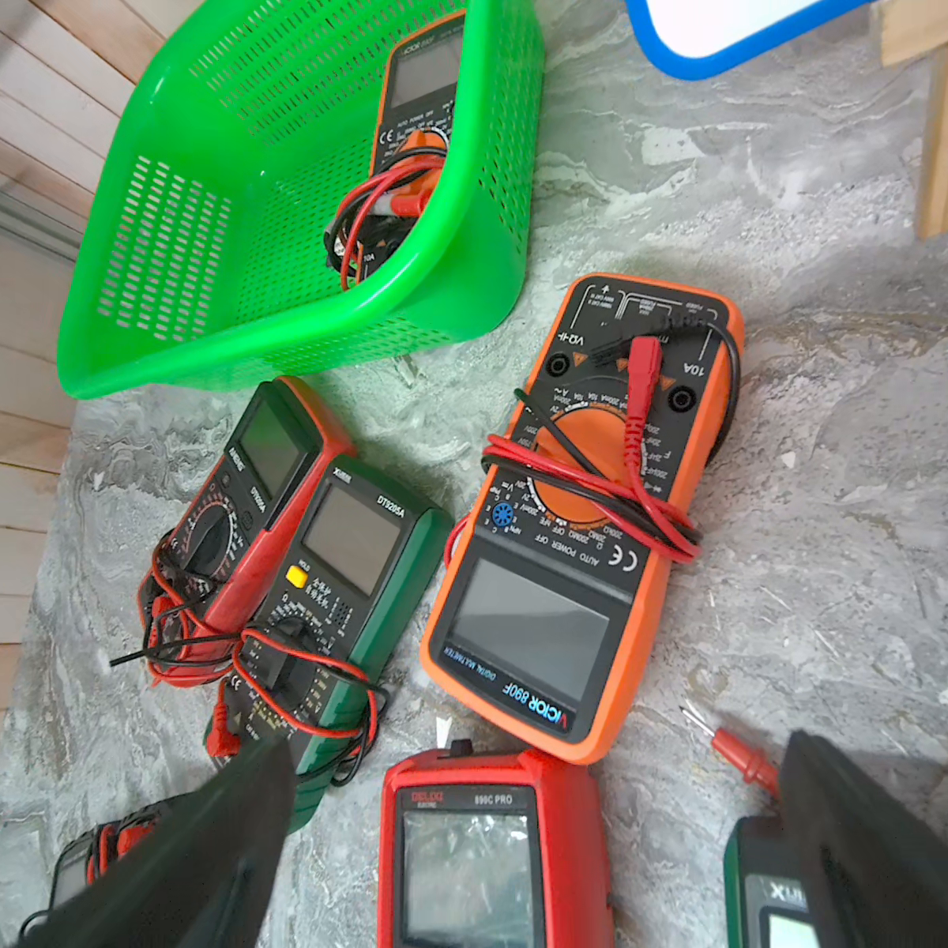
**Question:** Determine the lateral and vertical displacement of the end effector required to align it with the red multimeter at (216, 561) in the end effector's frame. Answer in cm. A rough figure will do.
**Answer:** left 21 / down 11

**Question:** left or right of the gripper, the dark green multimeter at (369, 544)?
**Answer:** left

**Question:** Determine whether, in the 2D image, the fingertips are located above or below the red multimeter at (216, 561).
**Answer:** below

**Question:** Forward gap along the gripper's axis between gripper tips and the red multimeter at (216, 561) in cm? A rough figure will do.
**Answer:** 21

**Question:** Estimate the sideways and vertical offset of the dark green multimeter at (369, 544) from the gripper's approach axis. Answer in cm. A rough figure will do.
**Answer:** left 9 / down 7

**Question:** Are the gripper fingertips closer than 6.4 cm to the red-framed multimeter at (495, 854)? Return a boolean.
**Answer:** false

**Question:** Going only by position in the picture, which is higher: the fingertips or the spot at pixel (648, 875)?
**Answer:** the fingertips

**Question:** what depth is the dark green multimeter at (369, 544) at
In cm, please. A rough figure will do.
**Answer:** 28

